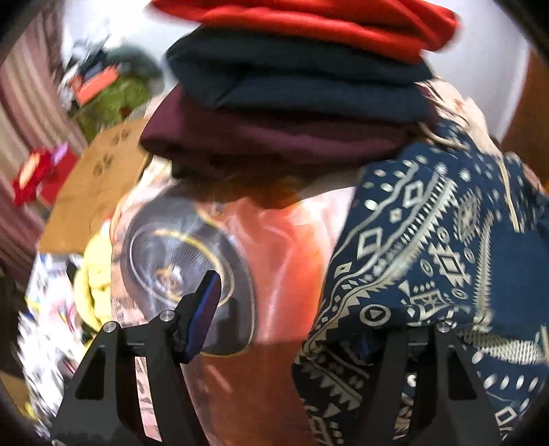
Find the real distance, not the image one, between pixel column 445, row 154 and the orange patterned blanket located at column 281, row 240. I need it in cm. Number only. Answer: 17
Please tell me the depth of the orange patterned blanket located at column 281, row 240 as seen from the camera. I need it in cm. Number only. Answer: 17
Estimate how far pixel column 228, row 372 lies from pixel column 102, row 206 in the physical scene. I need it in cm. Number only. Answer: 44
